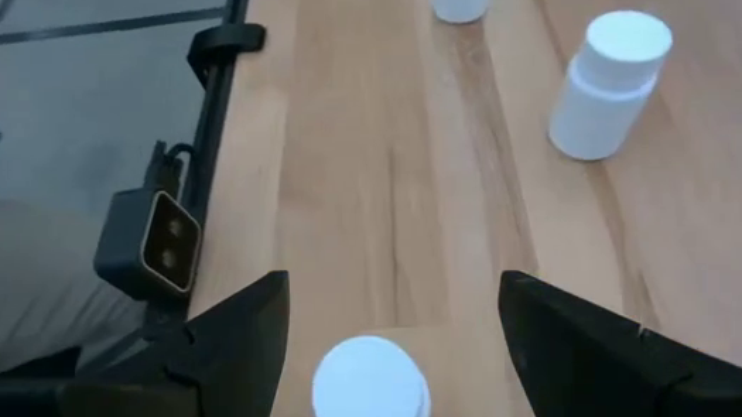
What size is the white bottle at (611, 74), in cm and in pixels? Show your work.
Real span ≈ 7.8 cm
Endpoints: (571, 156), (642, 13)
Span in the image = √((642 - 571)² + (156 - 13)²) = 160 px
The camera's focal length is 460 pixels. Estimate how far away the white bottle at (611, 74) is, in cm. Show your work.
Depth = focal length · real span / span in the image = 460 · 7.8 / 160 = 22.4 cm
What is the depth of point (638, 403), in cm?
6.1
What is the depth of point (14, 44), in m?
1.837
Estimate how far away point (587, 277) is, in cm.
22.6
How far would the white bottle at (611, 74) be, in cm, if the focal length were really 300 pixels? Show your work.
Depth = focal length · real span / span in the image = 300 · 7.8 / 160 = 14.6 cm
